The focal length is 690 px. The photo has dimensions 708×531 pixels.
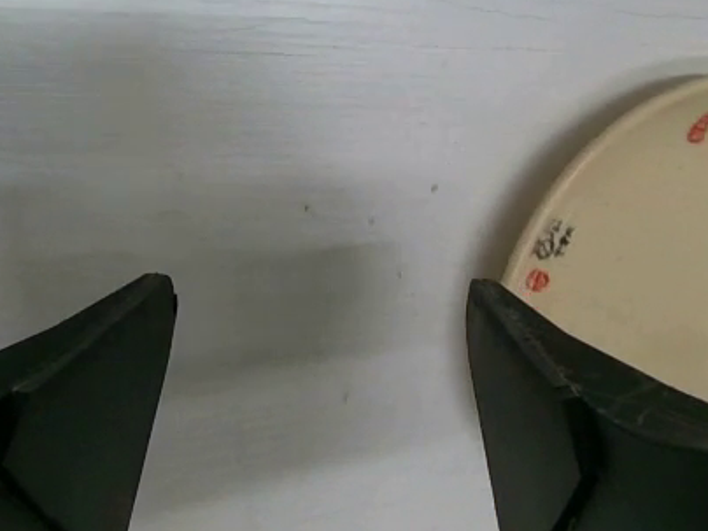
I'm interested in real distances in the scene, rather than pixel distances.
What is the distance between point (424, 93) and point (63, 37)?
90 millimetres

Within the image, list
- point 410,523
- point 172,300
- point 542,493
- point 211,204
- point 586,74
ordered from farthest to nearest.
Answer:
point 410,523 → point 586,74 → point 211,204 → point 172,300 → point 542,493

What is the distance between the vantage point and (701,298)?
0.24 m

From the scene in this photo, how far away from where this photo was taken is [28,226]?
0.528ft

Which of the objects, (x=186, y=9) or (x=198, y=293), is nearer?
(x=186, y=9)

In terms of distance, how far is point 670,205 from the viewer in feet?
0.72

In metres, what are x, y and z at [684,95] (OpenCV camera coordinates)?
(0.094, -0.048, 0.193)

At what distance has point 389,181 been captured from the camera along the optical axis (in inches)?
7.33

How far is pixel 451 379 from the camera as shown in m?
0.22

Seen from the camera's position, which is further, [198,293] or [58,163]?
[198,293]

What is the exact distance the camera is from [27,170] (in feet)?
0.51

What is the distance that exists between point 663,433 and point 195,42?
5.18 inches

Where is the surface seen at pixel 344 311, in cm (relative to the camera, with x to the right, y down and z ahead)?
(-0.3, 1.3, 19.6)

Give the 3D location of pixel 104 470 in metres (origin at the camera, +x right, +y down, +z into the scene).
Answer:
(-0.040, 0.033, 0.112)

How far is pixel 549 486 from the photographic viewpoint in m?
0.09

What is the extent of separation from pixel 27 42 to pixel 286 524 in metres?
0.15

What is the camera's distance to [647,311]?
0.23 m

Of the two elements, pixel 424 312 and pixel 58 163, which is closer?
pixel 58 163

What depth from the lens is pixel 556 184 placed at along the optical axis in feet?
0.64

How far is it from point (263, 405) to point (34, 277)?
7.2 centimetres

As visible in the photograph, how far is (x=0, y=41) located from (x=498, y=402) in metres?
0.13

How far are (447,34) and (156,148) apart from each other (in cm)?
8.0

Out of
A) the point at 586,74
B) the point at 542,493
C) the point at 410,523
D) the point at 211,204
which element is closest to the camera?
the point at 542,493
